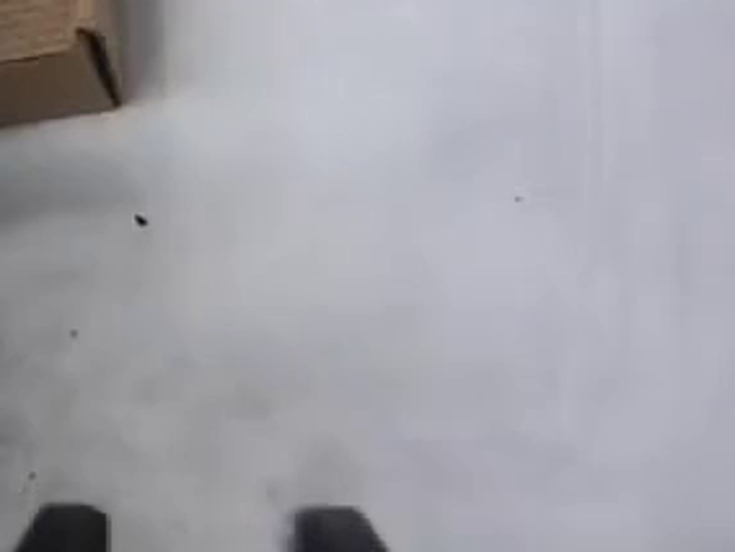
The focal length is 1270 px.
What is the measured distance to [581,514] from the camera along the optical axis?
30.7 centimetres

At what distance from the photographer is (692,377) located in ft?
1.04

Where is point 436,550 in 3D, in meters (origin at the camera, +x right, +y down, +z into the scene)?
(0.016, 0.065, 0.306)

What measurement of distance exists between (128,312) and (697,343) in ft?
0.47

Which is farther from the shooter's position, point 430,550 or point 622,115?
point 622,115

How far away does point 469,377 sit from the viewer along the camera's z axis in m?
0.32

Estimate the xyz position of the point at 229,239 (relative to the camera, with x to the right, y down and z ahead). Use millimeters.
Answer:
(-37, -10, 335)

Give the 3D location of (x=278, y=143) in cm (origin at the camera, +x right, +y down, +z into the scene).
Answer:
(-2.4, -3.6, 34.4)

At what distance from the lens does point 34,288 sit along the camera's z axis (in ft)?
1.09

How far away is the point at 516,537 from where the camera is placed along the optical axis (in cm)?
30.6

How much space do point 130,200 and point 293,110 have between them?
0.05 metres

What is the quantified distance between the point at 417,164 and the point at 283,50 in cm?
5.2

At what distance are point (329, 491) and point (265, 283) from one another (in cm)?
5.6

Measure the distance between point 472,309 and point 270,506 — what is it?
0.07 metres

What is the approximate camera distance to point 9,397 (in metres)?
0.32

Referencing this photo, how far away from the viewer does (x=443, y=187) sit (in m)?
0.34

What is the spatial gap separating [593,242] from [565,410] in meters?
0.04

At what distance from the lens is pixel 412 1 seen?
356 millimetres

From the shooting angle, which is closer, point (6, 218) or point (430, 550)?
point (430, 550)

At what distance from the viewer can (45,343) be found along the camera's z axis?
328 millimetres
